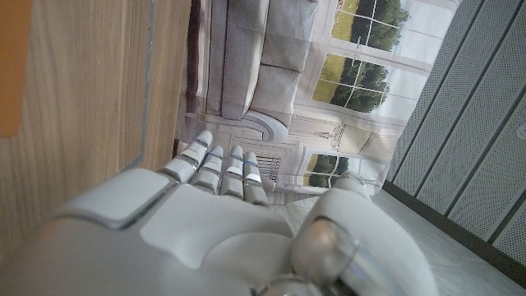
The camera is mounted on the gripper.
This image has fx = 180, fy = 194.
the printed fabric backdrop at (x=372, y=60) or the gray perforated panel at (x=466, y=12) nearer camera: The printed fabric backdrop
